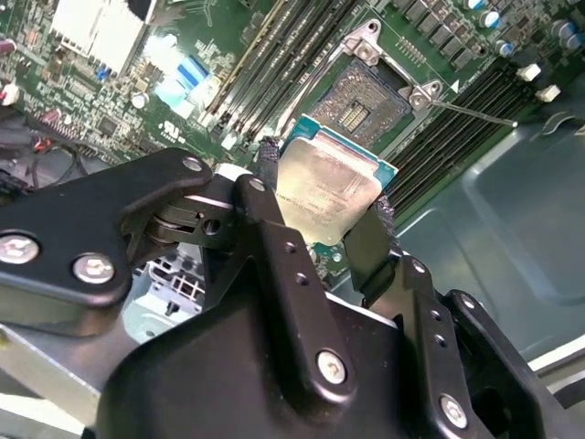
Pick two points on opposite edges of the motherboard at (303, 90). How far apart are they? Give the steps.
True size ≈ 34.7 cm
Endpoints: (18, 90), (561, 90)
Size in pixels = 561 − 18 = 543 px
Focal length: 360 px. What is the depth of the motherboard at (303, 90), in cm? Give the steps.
Depth = focal length × true size ÷ size in pixels = 360 × 34.7 ÷ 543 = 23.0 cm
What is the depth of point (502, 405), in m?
0.088
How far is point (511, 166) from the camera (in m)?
0.236
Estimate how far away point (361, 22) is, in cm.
21.2
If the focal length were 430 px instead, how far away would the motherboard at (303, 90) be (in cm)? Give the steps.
Depth = focal length × true size ÷ size in pixels = 430 × 34.7 ÷ 543 = 27.5 cm
